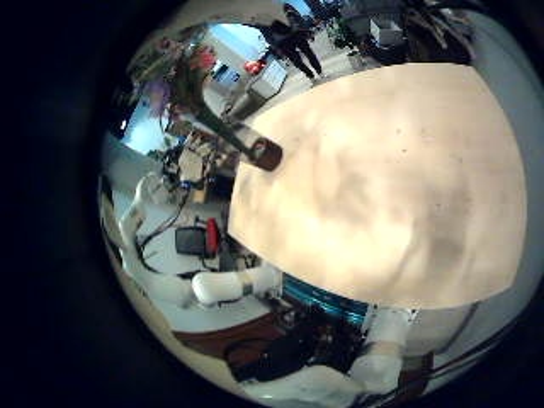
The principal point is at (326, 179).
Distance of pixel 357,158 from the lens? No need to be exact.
Its depth is about 33 centimetres.
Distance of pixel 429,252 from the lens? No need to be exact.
Its depth is about 20 centimetres.
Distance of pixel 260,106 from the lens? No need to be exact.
Its depth is about 264 centimetres.
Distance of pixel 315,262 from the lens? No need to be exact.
Its depth is about 31 centimetres.
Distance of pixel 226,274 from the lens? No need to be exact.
Its depth is about 28 centimetres.
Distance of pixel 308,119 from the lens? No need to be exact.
Its depth is about 47 centimetres.
